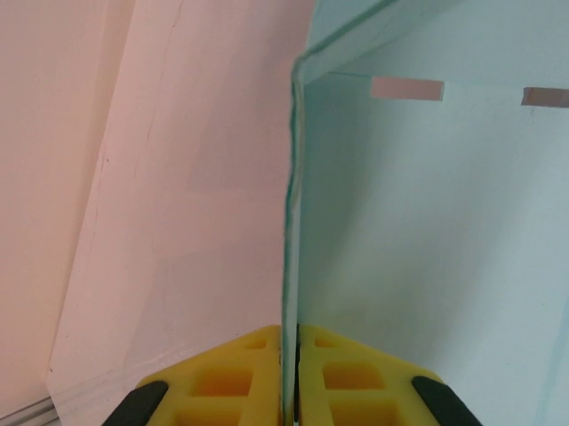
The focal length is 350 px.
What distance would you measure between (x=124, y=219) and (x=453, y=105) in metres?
0.291

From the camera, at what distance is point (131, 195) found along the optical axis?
1.036ft

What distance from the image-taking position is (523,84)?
13.5 centimetres

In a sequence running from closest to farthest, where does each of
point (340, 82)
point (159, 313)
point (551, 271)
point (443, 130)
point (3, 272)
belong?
point (551, 271) → point (443, 130) → point (340, 82) → point (159, 313) → point (3, 272)

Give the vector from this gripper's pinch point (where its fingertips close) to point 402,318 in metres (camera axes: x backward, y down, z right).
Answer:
(-0.076, 0.017, 0.055)

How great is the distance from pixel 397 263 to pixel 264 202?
0.088 metres

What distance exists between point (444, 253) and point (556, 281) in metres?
0.041

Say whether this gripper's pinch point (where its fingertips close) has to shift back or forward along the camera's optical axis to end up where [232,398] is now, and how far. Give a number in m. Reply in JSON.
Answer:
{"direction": "back", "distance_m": 0.034}

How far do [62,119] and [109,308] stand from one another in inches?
7.59

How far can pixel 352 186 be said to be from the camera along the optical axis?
7.02 inches

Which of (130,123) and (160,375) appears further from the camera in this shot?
(130,123)

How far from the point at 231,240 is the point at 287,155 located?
74 mm

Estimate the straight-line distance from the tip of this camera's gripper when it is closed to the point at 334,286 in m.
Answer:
0.099

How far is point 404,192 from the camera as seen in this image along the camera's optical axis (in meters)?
0.165

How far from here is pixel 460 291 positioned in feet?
0.508

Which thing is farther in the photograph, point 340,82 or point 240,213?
point 240,213

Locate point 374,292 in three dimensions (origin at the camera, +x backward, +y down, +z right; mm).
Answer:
(-176, 40, 45)

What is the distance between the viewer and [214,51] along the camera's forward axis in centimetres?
23.2

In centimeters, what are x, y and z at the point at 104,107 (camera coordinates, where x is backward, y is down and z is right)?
(-32.8, -9.9, -17.0)

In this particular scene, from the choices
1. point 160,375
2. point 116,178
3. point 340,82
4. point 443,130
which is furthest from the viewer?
point 116,178

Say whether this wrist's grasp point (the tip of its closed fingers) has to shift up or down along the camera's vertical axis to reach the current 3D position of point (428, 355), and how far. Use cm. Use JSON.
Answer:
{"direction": "down", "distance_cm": 3.3}

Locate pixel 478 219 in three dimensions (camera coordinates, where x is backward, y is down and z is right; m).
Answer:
(-0.149, 0.003, 0.083)

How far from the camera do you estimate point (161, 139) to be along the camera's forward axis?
27.8 centimetres

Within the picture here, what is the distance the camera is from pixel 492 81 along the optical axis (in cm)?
14.1

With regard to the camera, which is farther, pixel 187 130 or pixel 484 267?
pixel 187 130

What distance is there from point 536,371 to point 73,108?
0.374 meters

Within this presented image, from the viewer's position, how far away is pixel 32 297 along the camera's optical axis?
410 millimetres
